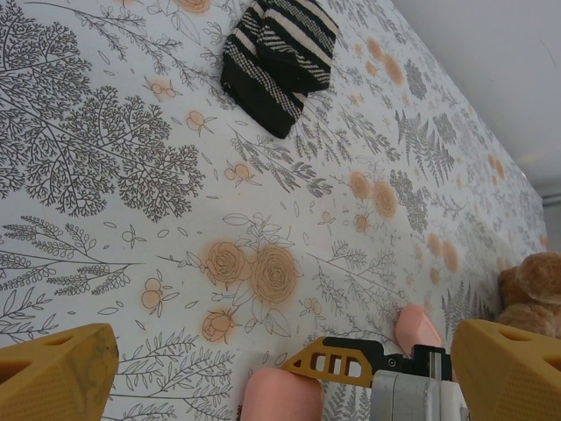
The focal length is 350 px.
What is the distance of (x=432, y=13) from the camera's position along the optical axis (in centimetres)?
55.6

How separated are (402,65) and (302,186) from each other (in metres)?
0.296

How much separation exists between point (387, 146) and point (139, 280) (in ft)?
1.009

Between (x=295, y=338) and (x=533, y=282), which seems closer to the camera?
(x=295, y=338)

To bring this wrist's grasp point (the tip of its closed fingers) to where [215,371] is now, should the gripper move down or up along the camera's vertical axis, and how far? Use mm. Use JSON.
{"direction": "down", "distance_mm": 61}

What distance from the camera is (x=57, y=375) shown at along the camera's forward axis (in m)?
0.071

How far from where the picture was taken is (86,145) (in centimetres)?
18.5

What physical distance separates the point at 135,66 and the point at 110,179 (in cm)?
7.7

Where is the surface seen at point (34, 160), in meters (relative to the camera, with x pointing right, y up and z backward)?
(-0.119, 0.024, -0.168)

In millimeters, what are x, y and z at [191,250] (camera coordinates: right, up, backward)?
(-52, -24, -212)

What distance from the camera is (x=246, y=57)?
0.894ft

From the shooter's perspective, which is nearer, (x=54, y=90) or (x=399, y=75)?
(x=54, y=90)

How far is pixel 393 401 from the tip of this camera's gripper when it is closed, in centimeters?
11.9

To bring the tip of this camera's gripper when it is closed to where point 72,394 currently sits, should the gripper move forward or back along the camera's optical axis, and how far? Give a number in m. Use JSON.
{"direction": "back", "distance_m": 0.018}

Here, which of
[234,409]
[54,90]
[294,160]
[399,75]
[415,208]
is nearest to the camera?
[54,90]

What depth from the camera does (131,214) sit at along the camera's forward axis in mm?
193

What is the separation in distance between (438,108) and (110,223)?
19.69 inches

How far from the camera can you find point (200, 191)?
0.225m

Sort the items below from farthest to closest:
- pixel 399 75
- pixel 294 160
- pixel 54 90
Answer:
pixel 399 75, pixel 294 160, pixel 54 90

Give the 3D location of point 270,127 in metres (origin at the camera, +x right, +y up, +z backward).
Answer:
(-0.005, 0.066, -0.273)

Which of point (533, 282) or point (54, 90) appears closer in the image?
point (54, 90)

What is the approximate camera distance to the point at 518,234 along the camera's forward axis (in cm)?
64.2

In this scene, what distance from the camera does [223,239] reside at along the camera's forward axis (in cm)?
22.8

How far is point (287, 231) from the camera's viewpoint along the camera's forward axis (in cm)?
26.7

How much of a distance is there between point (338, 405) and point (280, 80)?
10.34 inches

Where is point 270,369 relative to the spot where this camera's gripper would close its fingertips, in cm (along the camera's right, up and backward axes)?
(-0.6, -6.3, -11.8)
